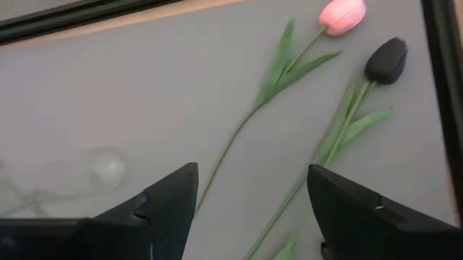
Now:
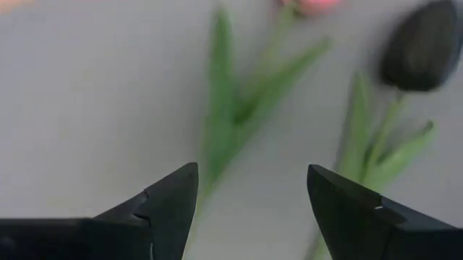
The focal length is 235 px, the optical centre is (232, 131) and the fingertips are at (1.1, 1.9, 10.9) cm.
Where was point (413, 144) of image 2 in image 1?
[378, 115]
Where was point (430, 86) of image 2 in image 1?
[390, 83]
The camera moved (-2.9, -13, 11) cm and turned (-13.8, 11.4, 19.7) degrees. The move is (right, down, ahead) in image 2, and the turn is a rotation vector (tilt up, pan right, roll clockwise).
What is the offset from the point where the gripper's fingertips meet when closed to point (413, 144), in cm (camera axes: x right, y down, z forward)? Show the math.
In image 1: (378, 115)
Lens distortion: small
Without the rotation = (378, 115) rotated by (13.8, -11.4, -19.7) degrees = (305, 21)
Parallax in y = 21 - 144 = -123 px
Pixels from centre = 21 - 131 = -110 px
Depth = (focal length × move down - pixels from centre × move ahead) / parallax = (235 × (-13) - (-110) × 11) / (-123) = (-3055 - (-1210)) / (-123) = -1845 / (-123) = 15.0 cm
Right of the camera ≈ 11.7 cm
Down from the camera ≈ 0.9 cm
Offset = (right, down, depth) - fingertips = (11.7, 0.9, 15.0) - (1.1, 1.9, 10.9) = (10.6, -1.0, 4.1) cm
Between the fingers? no
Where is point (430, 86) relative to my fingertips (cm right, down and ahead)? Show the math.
In image 1: (390, 83)
Lens distortion: small
Without the rotation = (390, 83) rotated by (13.8, -11.4, -19.7) degrees = (308, -16)
Parallax in x = 308 - 430 = -122 px
Pixels from centre = 308 - 232 = 76 px
Depth = (focal length × move right - pixels from centre × move ahead) / parallax = (235 × (-2.9) - 76 × 11) / (-122) = (-681.5 - 836) / (-122) = -1517.5 / (-122) = 12.4 cm
Right of the camera ≈ 10.6 cm
Down from the camera ≈ -2.4 cm
Offset = (right, down, depth) - fingertips = (10.6, -2.4, 12.4) - (1.1, 1.9, 10.9) = (9.5, -4.3, 1.5) cm
Between the fingers? no
